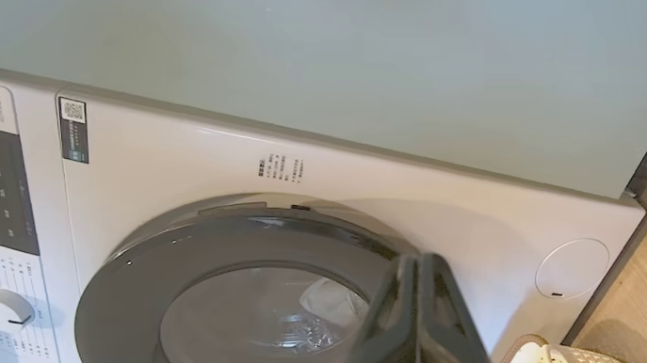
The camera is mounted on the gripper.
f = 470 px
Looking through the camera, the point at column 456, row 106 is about 48.5 cm away.
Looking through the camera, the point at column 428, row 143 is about 50.7 cm away.
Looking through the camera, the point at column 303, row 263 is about 55.2 cm away.
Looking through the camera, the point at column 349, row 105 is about 48.9 cm away.
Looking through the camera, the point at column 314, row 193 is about 53.9 cm away.
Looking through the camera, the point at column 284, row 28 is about 45.4 cm away.
